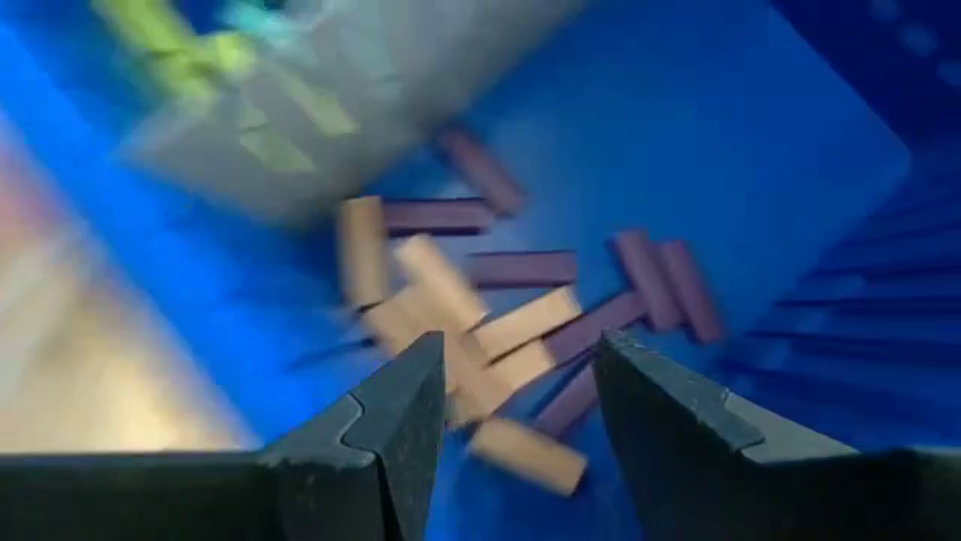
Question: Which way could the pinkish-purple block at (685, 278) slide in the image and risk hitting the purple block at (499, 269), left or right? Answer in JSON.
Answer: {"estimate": "left"}

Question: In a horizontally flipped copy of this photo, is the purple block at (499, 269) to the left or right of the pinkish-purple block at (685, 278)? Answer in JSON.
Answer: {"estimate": "right"}

